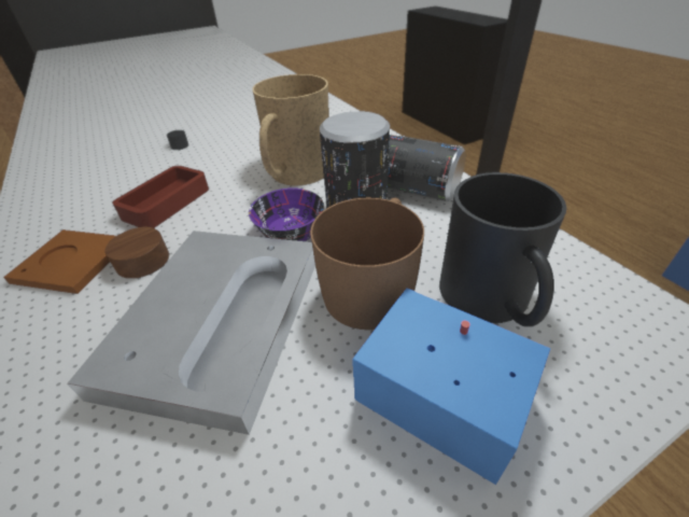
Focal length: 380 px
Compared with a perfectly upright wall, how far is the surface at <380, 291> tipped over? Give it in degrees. 2 deg
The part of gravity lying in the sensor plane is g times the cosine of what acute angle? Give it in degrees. 41 deg
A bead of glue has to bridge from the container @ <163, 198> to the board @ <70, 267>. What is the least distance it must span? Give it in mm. 27mm
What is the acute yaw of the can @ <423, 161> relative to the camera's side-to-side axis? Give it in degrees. 29 deg
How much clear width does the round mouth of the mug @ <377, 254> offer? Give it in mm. 90mm
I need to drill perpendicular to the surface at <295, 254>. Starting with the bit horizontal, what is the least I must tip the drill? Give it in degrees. 90 deg
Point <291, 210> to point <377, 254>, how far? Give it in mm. 136mm
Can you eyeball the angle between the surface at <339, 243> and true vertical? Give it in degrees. 4 deg
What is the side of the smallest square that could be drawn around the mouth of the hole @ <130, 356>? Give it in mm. 9mm
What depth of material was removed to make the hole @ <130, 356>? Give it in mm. 4mm
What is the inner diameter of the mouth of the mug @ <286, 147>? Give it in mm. 90mm
